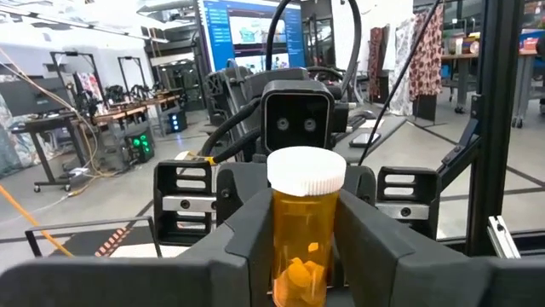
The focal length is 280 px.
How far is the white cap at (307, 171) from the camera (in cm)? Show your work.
Physical span ≈ 2.5 cm
Opposite edges: (267, 171), (345, 171)
Span in the image = 345 - 267 = 78 px
Depth = focal length * physical span / span in the image = 280 * 2.5 / 78 = 9.0 cm
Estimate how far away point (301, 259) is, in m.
0.096
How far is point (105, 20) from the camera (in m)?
4.657
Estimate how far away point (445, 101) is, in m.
5.466
